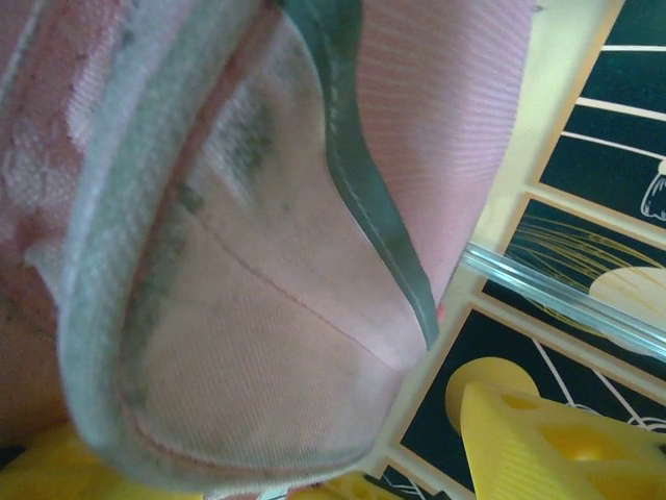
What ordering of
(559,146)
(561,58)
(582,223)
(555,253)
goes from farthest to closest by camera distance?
(555,253)
(582,223)
(559,146)
(561,58)

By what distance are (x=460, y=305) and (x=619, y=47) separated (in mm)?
546

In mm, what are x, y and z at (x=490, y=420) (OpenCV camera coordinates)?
(30, 32, 78)

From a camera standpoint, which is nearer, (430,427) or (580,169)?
(580,169)

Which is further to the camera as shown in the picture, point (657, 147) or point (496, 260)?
point (496, 260)

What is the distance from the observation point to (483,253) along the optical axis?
0.882 m

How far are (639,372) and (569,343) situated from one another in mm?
125

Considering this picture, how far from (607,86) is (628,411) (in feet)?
1.957

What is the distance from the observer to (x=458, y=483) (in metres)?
0.723

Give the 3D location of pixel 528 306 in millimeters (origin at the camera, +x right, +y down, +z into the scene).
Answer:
(407, 112, 846)

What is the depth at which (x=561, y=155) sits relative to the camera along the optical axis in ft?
1.896

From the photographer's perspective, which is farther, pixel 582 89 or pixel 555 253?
pixel 555 253

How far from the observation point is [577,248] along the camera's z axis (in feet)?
2.341

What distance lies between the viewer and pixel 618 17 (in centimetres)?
40.6

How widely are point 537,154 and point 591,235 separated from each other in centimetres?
18.5

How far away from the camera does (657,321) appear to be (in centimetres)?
74.7

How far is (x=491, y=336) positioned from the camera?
2.720ft

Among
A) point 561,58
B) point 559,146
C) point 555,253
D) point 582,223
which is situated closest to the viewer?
point 561,58

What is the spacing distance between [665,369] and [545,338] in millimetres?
210

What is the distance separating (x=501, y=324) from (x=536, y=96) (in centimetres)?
47.5

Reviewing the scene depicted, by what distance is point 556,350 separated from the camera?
0.803m

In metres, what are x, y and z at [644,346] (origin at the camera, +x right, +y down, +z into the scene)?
(0.591, 0.177, 0.768)

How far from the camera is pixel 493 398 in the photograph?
0.082m
